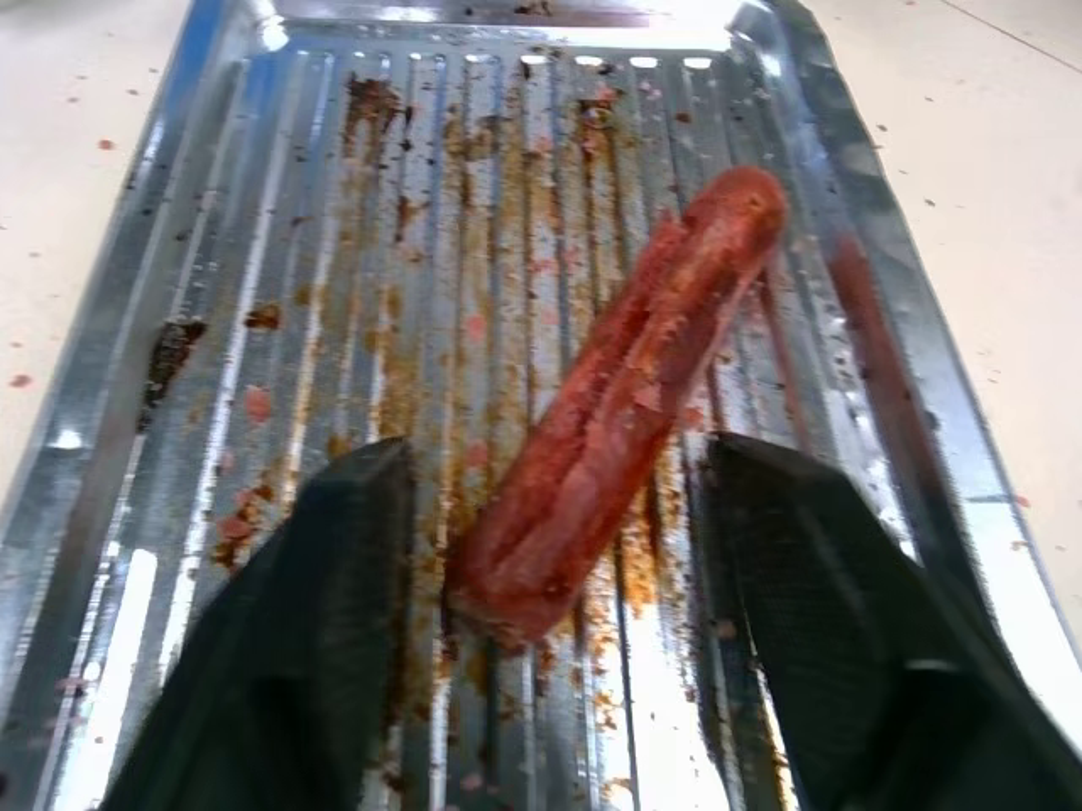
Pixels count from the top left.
### In the real world, how wide is the sausage?
1.7 cm

